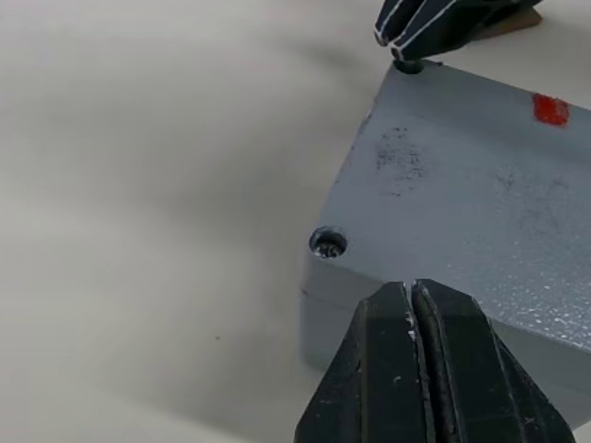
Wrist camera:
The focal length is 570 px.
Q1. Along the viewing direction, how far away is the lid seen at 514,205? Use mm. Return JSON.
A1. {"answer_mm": 117}

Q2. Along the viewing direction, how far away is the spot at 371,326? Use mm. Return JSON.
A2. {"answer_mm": 76}

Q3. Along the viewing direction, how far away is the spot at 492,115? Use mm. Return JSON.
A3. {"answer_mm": 133}

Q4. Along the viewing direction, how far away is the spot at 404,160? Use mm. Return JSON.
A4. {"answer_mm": 124}

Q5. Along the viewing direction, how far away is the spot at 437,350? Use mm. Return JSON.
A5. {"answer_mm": 70}

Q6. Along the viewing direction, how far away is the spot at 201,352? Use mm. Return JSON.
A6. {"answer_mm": 144}

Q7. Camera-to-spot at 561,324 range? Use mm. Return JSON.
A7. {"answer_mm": 99}

